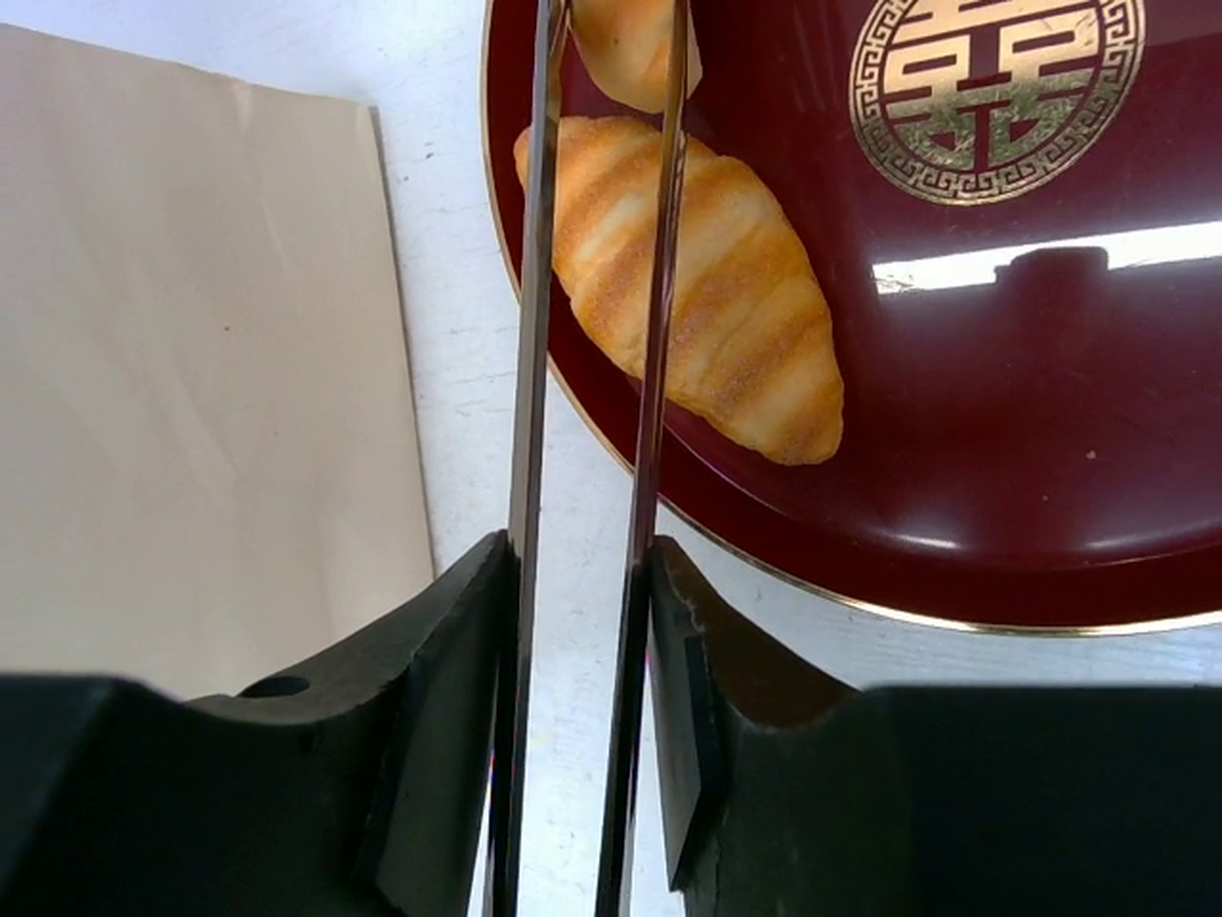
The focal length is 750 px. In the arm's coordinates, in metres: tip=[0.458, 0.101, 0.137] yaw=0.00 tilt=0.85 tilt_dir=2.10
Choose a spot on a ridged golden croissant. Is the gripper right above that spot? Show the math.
Ridged golden croissant: at (753, 367)
Going straight down, the gripper lands at: (766, 468)
Gap right in the image: about 0.007 m
Gap up in the image: about 0.034 m
Image right, in the arm's axes = (cos(yaw), sin(yaw)) = (cos(0.00), sin(0.00)) = (1.000, 0.000)
Image up, in the arm's axes = (-sin(yaw), cos(yaw)) = (0.000, 1.000)
Move = gap right * image right + gap up * image up = 0.007 * (1.000, 0.000) + 0.034 * (0.000, 1.000) = (0.007, 0.034) m
Target = tip + move = (0.458, 0.101) + (0.007, 0.034) = (0.465, 0.135) m
Length of the move = sqrt(0.007^2 + 0.034^2) = 0.035 m
Lined up (within 0.02 m)? 0.035 >= 0.02, so no
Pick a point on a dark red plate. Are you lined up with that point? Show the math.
Dark red plate: at (995, 176)
Going straight down, the gripper lands at: (766, 468)
Gap right in the image: about 0.062 m
Gap up in the image: about 0.086 m
Image right, in the arm's axes = (cos(yaw), sin(yaw)) = (cos(0.00), sin(0.00)) = (1.000, 0.000)
Image up, in the arm's axes = (-sin(yaw), cos(yaw)) = (0.000, 1.000)
Move = gap right * image right + gap up * image up = 0.062 * (1.000, 0.000) + 0.086 * (0.000, 1.000) = (0.062, 0.086) m
Target = tip + move = (0.458, 0.101) + (0.062, 0.086) = (0.520, 0.187) m
Length of the move = sqrt(0.062^2 + 0.086^2) = 0.106 m
Lined up (within 0.02 m)? 0.106 >= 0.02, so no
